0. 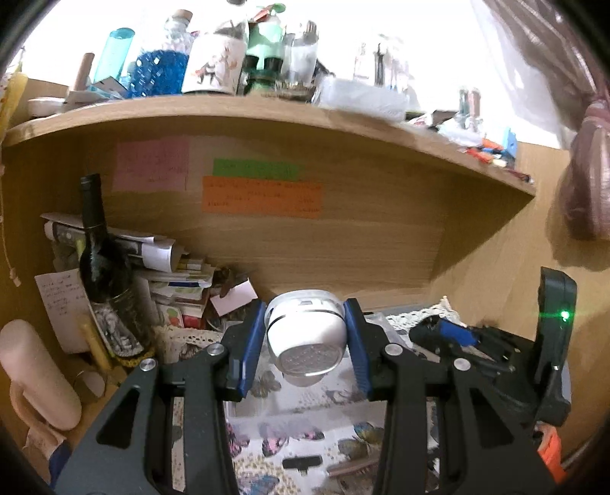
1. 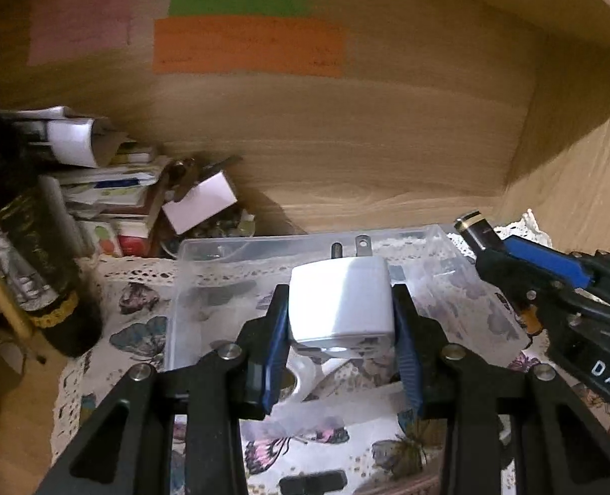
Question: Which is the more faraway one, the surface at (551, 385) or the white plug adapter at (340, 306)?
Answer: the white plug adapter at (340, 306)

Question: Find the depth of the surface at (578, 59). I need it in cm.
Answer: 23.0 cm

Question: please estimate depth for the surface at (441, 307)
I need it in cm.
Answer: 31.3 cm

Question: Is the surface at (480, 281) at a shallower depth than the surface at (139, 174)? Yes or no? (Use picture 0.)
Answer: no

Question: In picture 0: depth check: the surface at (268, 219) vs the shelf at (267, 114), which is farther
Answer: the surface at (268, 219)

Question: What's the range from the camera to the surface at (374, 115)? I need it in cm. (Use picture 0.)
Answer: 14.5 cm

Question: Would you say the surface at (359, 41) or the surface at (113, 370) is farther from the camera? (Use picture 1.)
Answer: the surface at (359, 41)

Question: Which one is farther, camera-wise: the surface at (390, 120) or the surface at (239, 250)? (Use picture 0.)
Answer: the surface at (239, 250)

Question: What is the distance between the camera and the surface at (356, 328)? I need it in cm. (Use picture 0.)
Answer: 9.0 cm

